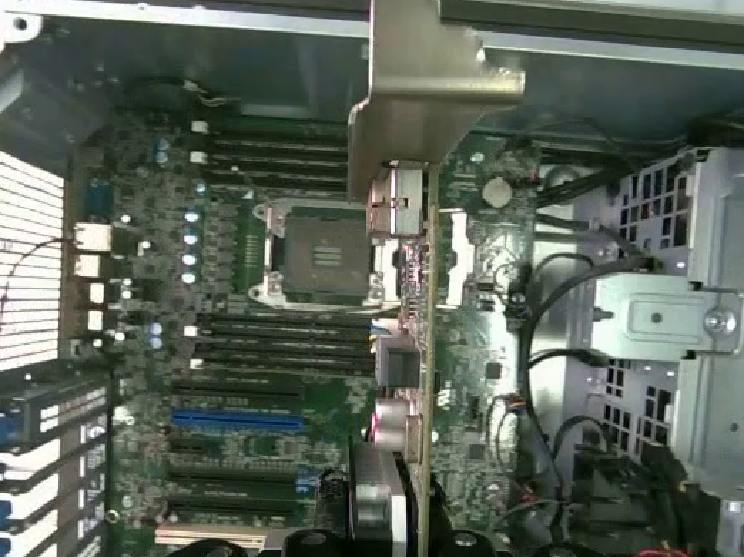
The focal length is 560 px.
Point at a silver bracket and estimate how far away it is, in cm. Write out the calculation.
Position in the image: (654, 318)
Edges: (595, 313), (742, 323)
Apparent size = √((742 − 595)² + (323 − 313)²) = 147 px
Real size ≈ 8.5 cm
Depth = focal length × real size ÷ apparent size = 560 × 8.5 ÷ 147 = 32.4 cm
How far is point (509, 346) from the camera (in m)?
0.39
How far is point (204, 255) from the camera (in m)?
0.38
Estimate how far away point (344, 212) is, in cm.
38.2
